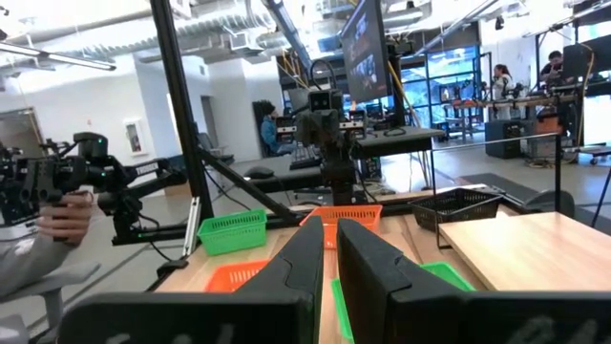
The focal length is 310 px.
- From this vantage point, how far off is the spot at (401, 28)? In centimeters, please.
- 445.5 centimeters
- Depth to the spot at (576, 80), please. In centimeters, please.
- 367.9 centimeters
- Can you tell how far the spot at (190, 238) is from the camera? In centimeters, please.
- 72.8 centimeters
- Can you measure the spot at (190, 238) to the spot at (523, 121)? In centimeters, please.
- 462.1 centimeters
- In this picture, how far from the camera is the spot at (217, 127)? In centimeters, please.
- 468.2 centimeters
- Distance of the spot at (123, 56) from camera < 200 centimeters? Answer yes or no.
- no
